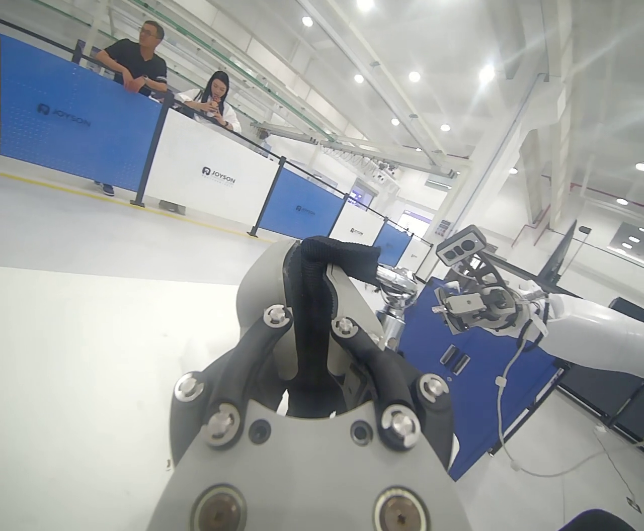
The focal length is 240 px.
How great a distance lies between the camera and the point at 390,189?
6.32m

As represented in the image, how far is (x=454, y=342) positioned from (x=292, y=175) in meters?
2.71

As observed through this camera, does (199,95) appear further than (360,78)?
No

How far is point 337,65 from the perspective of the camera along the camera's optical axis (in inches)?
181.31

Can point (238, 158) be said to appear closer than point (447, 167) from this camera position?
Yes

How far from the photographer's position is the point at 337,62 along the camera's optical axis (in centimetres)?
449.9

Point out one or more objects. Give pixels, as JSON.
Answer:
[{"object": "chrome cylinder", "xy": [397, 288]}]

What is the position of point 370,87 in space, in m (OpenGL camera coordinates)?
(1.177, 3.610, -4.756)

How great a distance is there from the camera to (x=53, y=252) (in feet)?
4.41

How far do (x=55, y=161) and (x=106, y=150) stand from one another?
1.492 feet

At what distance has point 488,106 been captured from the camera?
3.83 m

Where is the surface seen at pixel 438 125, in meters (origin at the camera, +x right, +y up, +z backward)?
(2.645, 2.944, -4.920)

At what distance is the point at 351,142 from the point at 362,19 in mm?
2730

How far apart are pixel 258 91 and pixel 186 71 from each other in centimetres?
168.7

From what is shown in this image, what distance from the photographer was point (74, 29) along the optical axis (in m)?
2.89

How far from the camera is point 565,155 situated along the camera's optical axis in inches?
158.51

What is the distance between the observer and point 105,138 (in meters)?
2.15

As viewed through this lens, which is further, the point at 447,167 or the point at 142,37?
the point at 447,167
